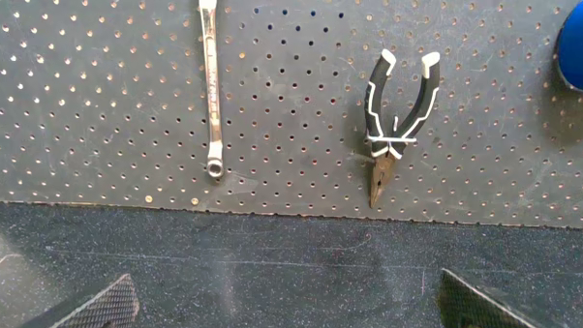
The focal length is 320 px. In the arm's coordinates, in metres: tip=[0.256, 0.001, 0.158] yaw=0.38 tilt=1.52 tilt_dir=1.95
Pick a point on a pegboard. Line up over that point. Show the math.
Pegboard: pixel (93, 127)
Going straight down, the gripper lands: below the image
Gap right in the image ≈ -0.206 m
Gap up in the image ≈ 0.230 m
Image right, in the arm's axes = (cos(yaw), sin(yaw)) = (cos(0.38), sin(0.38)) = (0.929, 0.371)
Image up, in the arm's axes = (-sin(yaw), cos(yaw)) = (-0.371, 0.929)
Move = gap right × image right + gap up × image up = -0.206 × (0.929, 0.371) + 0.230 × (-0.371, 0.929) = (-0.277, 0.137) m
Target = tip + move = (0.256, 0.001) + (-0.277, 0.137) = (-0.021, 0.138) m
Length of the move = √((-0.277)² + 0.137²) = 0.309 m
Lined up to begin with (within 0.02 m)? 0.309 ≥ 0.02, so no
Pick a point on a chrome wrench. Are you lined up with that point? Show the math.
Chrome wrench: pixel (215, 136)
Going straight down, the gripper lands: below the image
Gap right in the image ≈ -0.077 m
Gap up in the image ≈ 0.231 m
Image right, in the arm's axes = (cos(yaw), sin(yaw)) = (cos(0.38), sin(0.38)) = (0.929, 0.371)
Image up, in the arm's axes = (-sin(yaw), cos(yaw)) = (-0.371, 0.929)
Move = gap right × image right + gap up × image up = -0.077 × (0.929, 0.371) + 0.231 × (-0.371, 0.929) = (-0.157, 0.186) m
Target = tip + move = (0.256, 0.001) + (-0.157, 0.186) = (0.099, 0.187) m
Length of the move = √((-0.157)² + 0.186²) = 0.243 m
Lined up (within 0.02 m)? 0.243 ≥ 0.02, so no
